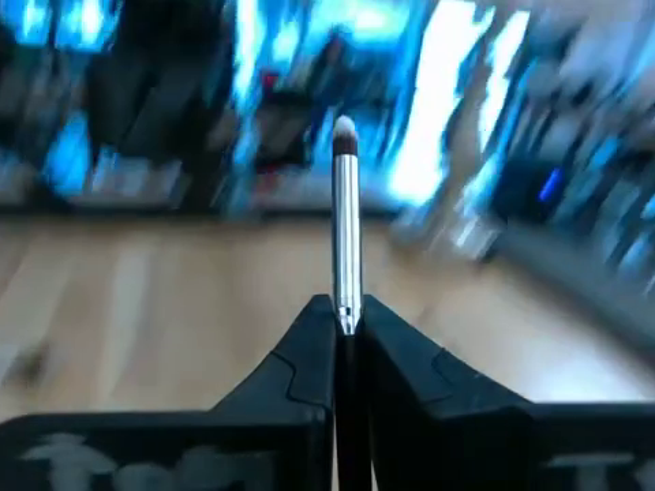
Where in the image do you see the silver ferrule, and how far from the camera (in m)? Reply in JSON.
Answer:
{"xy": [345, 303], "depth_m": 0.094}

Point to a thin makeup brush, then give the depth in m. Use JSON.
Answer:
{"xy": [344, 218], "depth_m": 0.098}

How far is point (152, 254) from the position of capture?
46.8cm

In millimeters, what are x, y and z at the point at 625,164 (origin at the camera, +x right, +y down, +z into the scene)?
(2022, -551, 3071)

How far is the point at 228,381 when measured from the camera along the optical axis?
1.014 feet

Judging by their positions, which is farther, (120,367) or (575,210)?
(575,210)

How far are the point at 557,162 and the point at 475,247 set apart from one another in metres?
3.194

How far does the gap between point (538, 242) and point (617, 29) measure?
1683 mm

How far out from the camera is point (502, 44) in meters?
0.477

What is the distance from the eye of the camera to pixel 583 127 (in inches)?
130.03

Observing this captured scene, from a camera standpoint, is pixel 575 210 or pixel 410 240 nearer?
pixel 410 240

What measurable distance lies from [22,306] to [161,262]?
0.433 feet

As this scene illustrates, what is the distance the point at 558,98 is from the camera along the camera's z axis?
135.93 inches

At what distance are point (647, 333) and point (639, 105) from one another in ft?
11.041

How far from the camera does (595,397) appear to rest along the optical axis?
351 mm

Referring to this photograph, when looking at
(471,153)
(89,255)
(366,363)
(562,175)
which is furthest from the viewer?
(562,175)

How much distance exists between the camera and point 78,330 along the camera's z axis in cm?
33.4

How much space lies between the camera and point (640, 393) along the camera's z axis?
1.188ft

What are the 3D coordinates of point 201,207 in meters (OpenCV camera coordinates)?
(-0.166, -0.049, 0.576)
